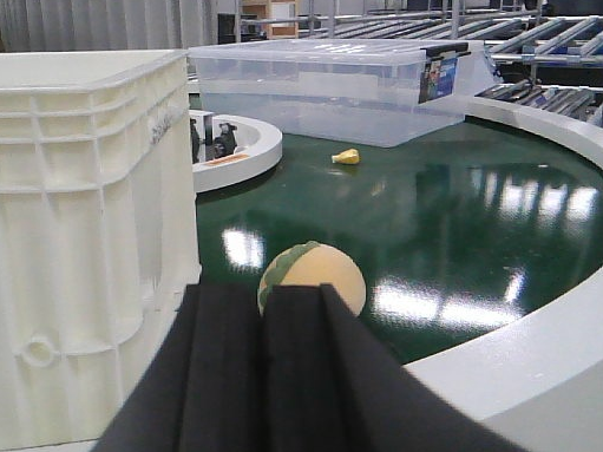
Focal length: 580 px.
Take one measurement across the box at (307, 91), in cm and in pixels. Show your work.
True size ≈ 63.2 cm
Opposite edges: (200, 91), (473, 93)
Size in pixels = √((473 − 200)² + (93 − 91)²) = 273 px
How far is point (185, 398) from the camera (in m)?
0.08
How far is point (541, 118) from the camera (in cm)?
110.6
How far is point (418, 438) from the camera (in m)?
0.07
